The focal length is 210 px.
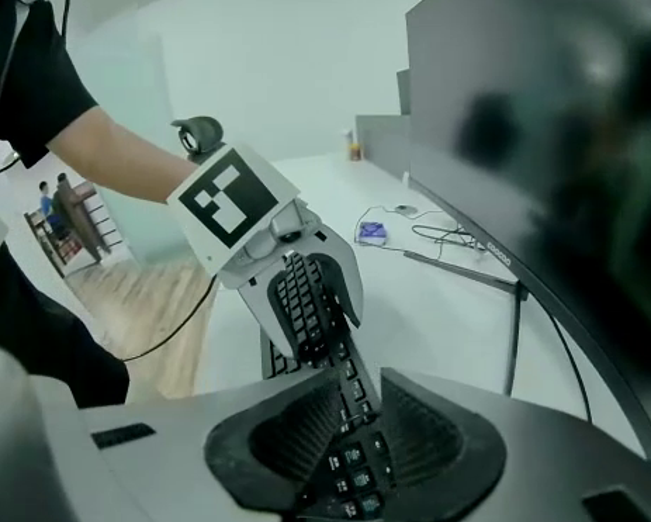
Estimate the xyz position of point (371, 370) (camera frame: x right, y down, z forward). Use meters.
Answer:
(0.054, 0.134, 0.235)

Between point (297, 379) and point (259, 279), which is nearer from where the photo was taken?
point (297, 379)

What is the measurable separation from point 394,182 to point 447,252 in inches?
19.19

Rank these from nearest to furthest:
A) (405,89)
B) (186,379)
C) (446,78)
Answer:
(446,78)
(405,89)
(186,379)

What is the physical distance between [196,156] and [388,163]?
787mm

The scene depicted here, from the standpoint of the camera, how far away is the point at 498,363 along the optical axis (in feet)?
0.65

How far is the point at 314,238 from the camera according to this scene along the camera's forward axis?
0.20 meters

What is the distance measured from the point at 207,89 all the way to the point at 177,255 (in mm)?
1650

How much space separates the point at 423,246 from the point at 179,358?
5.135 feet

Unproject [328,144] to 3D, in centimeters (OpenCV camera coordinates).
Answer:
(0.5, -105.6, 179.0)

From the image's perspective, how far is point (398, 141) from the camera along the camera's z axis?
2.337 feet

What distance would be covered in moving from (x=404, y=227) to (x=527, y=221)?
34.5 centimetres

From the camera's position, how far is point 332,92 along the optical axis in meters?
1.57

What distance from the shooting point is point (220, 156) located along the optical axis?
0.434 ft

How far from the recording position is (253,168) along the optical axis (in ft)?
0.47

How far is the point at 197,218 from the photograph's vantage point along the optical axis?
0.453ft

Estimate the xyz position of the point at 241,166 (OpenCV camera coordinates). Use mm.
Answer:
(-60, -66, 140)

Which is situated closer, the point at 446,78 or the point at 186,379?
the point at 446,78

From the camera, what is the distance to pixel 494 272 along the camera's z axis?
31.8 cm

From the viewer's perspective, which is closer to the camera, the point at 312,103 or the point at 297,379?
the point at 297,379

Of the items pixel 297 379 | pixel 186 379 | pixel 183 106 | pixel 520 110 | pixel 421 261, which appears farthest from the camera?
pixel 183 106

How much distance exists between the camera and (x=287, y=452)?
6.8 centimetres

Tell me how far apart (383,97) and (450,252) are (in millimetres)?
1923
